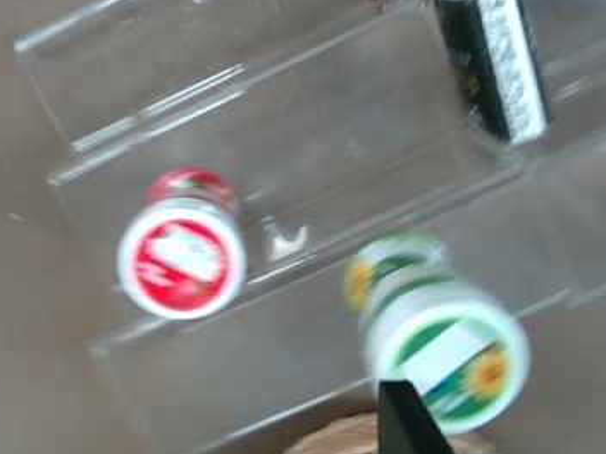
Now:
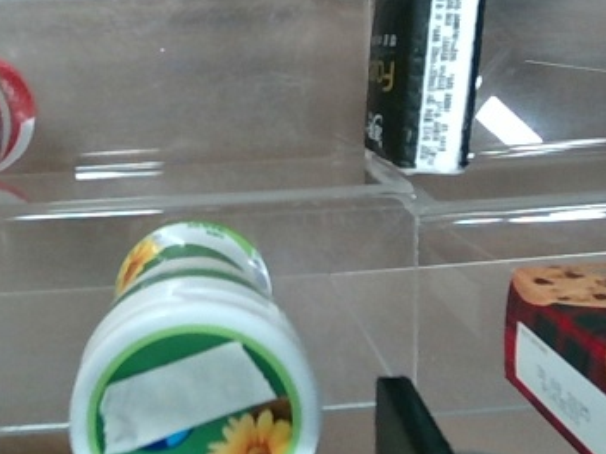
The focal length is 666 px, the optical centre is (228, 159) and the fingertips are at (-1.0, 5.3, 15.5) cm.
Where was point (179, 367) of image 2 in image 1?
[431, 346]
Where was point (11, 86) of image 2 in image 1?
[217, 186]
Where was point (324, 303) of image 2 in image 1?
[489, 252]
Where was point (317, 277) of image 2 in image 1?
[479, 237]
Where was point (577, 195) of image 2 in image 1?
out of view
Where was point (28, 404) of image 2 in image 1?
[318, 385]
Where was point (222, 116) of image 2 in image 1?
[360, 142]
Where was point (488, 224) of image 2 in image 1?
[584, 159]
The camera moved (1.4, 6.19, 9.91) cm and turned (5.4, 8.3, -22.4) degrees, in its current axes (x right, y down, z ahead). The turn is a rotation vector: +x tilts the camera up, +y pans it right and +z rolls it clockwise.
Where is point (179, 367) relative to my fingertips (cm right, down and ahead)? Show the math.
In image 1: (431, 346)
Lens distortion: small
Without the rotation = (431, 346) rotated by (-5.4, -8.3, 22.4) degrees = (238, 455)
Parallax in y = 455 - 367 = 88 px
Pixels from centre = 455 - 159 = 296 px
Depth = (focal length * move down - pixels from centre * move ahead) / parallax = (666 * 6.19 - 296 * 9.91) / 88 = (4122.54 - 2933.36) / 88 = 1189.18 / 88 = 13.5 cm
Right of the camera = (x - centre x) * depth / focal length = (179 - 228) * 13.5 / 666 = -1.0 cm
Down from the camera = (y - centre y) * depth / focal length = (367 - 159) * 13.5 / 666 = 4.2 cm
From the fingertips = (right, down, depth) - fingertips = (-1.0, 4.2, 13.5) - (-1.0, 5.3, 15.5) = (0.0, -1.1, -2.0) cm
Between the fingers? maybe
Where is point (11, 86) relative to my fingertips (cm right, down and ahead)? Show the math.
In image 1: (217, 186)
Lens distortion: small
Without the rotation = (217, 186) rotated by (-5.4, -8.3, 22.4) degrees = (99, 223)
Parallax in y = 223 - 86 = 137 px
Pixels from centre = 223 - 159 = 64 px
Depth = (focal length * move down - pixels from centre * move ahead) / parallax = (666 * 6.19 - 64 * 9.91) / 137 = (4122.54 - 634.24) / 137 = 3488.3 / 137 = 25.5 cm
Right of the camera = (x - centre x) * depth / focal length = (11 - 228) * 25.5 / 666 = -8.3 cm
Down from the camera = (y - centre y) * depth / focal length = (86 - 159) * 25.5 / 666 = -2.8 cm
From the fingertips = (right, down, depth) - fingertips = (-8.3, -2.8, 25.5) - (-1.0, 5.3, 15.5) = (-7.3, -8.1, 10.0) cm
Between the fingers? no
